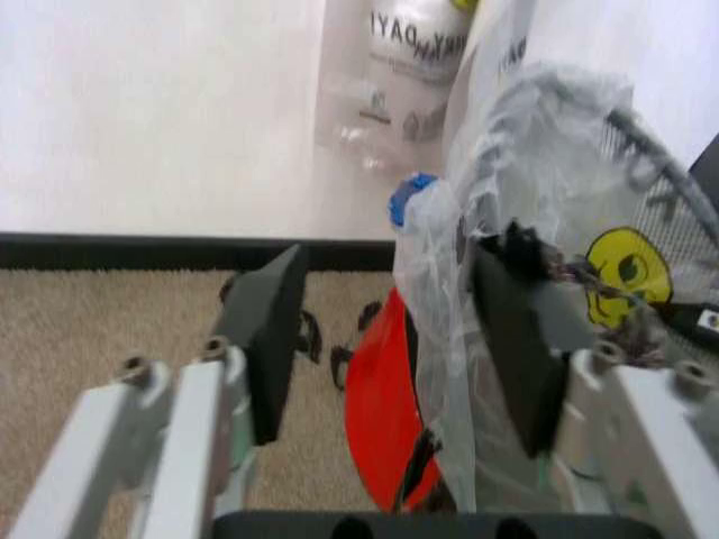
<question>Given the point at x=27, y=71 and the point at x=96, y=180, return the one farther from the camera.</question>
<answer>the point at x=96, y=180</answer>
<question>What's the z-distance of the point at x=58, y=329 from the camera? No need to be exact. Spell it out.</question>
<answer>four hundred seventy-one millimetres</answer>
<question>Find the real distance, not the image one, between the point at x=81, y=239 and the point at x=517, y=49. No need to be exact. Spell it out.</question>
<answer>five hundred eighty-nine millimetres</answer>
